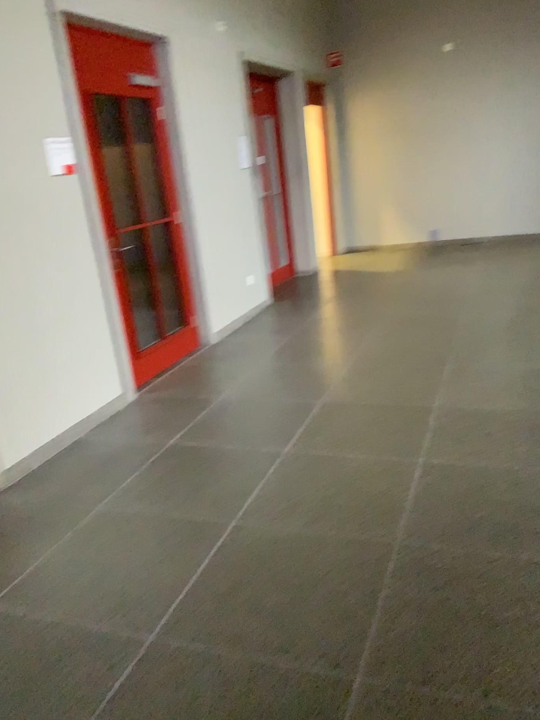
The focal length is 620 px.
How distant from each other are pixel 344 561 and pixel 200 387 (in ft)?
7.41

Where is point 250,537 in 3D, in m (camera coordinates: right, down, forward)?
(-0.08, 0.72, 2.55)

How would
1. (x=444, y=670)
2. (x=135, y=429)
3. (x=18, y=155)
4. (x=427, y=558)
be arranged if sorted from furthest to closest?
(x=135, y=429) > (x=18, y=155) > (x=427, y=558) > (x=444, y=670)

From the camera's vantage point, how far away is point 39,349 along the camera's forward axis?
138 inches

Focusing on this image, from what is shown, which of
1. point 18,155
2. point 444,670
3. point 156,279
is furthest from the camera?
point 156,279

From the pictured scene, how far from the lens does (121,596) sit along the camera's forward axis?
2274 millimetres

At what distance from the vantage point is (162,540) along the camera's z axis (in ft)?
8.50

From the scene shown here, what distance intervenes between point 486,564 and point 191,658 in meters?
1.07

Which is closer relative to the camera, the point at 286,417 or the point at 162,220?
the point at 286,417

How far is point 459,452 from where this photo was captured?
10.0 feet

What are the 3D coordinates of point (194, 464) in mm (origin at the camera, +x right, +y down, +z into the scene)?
(-390, 541, 3248)

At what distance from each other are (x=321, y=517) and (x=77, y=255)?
2.25 m

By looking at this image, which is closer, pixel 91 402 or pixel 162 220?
pixel 91 402

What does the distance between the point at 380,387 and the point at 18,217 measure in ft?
7.76

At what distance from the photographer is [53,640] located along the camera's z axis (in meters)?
2.09

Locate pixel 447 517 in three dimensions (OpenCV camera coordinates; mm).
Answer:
(719, 636, 2539)

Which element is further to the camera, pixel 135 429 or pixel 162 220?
pixel 162 220

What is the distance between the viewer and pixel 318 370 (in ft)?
14.7

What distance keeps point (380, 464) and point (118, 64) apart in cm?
330

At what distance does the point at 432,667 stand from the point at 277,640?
1.57ft

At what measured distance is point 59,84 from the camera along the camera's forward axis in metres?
3.62

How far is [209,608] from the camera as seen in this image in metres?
2.17

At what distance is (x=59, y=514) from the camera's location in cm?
289
